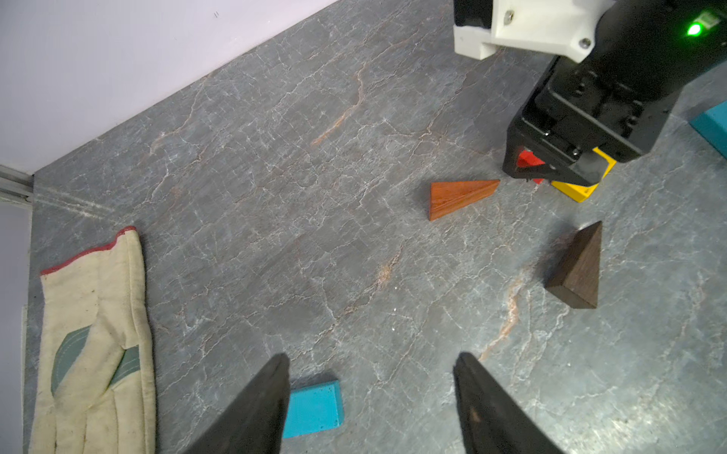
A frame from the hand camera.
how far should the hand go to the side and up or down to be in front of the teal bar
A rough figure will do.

Left 2 in and down 5 in.

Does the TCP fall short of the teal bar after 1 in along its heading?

Yes.

